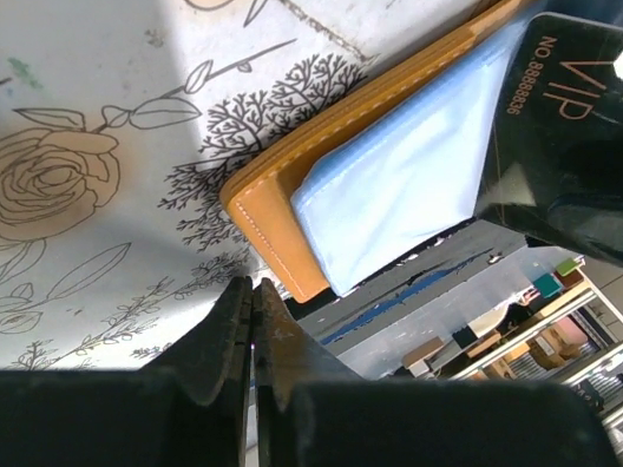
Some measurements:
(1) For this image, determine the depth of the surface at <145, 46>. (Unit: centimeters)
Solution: Approx. 6.4 cm
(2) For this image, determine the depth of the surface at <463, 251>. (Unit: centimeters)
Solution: Approx. 28.2 cm
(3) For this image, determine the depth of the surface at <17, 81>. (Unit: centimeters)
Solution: Approx. 5.7 cm
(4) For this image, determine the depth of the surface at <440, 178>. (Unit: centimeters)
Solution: Approx. 12.6 cm
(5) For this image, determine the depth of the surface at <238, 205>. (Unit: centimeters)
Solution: Approx. 9.8 cm
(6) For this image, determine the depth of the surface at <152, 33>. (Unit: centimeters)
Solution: Approx. 6.3 cm
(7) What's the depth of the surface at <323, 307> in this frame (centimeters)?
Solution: Approx. 22.6 cm
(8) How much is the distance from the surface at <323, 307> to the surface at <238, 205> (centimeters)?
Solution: Approx. 13.4 cm
